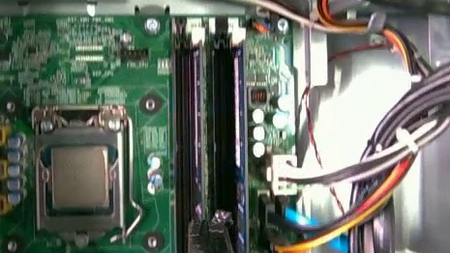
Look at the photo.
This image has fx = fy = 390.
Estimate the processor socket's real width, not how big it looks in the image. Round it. My estimate is 3 cm.
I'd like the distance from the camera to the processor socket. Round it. Looks like 20 cm.
